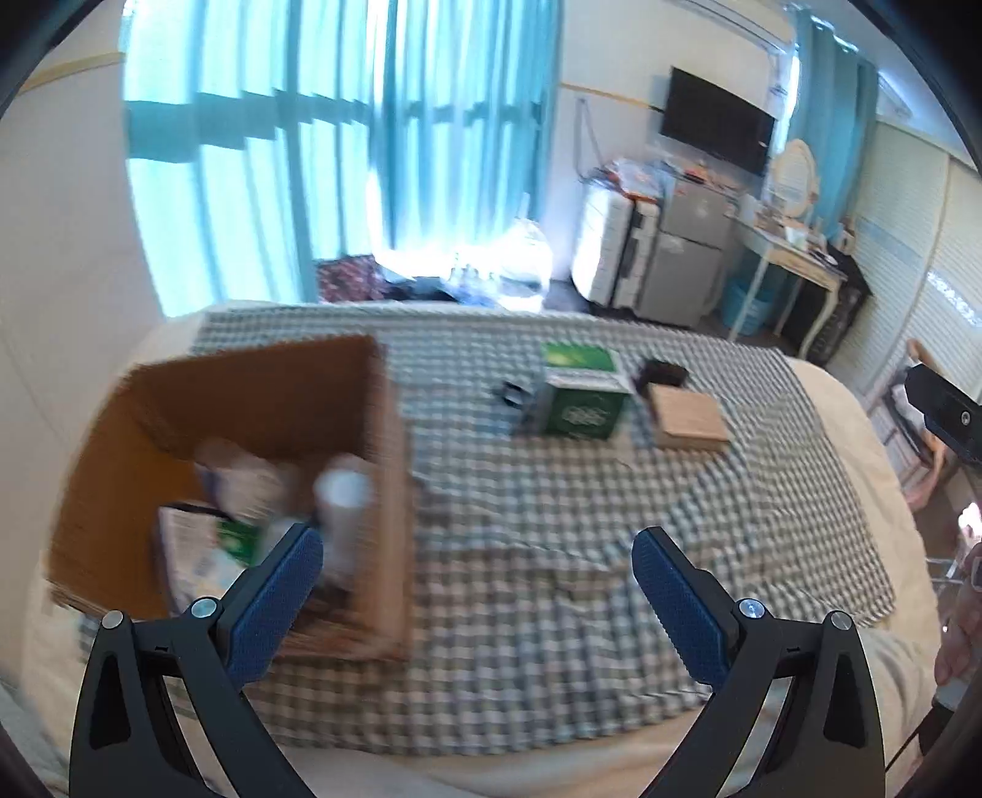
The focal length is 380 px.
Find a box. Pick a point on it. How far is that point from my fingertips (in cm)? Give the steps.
Where the fingertips would meet: at (475, 519), depth ~ 13.1 cm
Box: at (584, 389), depth ~ 33.4 cm
Ahead = object depth - fingertip depth = 33.4 - 13.1 = 20.3 cm
Right of the fingertips ~ 9.9 cm
Down from the fingertips ~ -6.3 cm
Distance = sqrt(ahead**2 + right**2 + down**2) = sqrt(20.3**2 + 9.9**2 + (-6.3)**2) = 23.4 cm
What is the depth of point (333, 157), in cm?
117.2
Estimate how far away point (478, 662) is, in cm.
23.3
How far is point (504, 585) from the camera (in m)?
0.273
